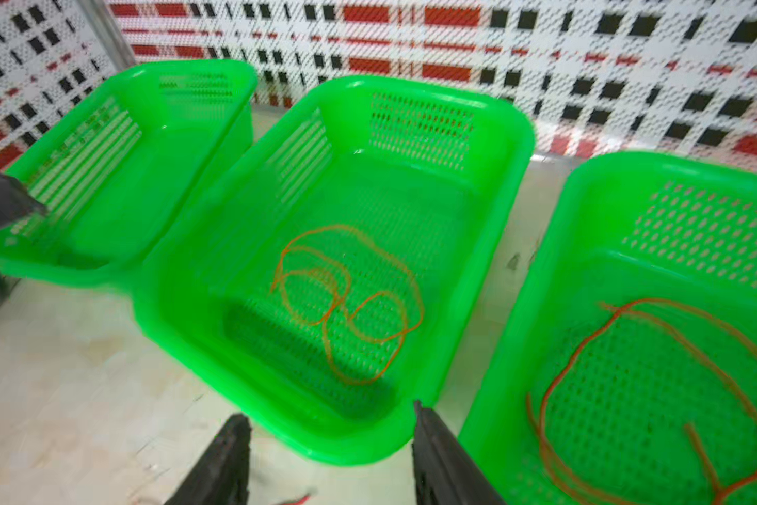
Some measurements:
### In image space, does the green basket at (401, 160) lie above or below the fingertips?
above

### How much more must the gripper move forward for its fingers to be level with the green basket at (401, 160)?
0.407 m

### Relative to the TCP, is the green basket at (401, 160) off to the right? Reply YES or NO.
YES

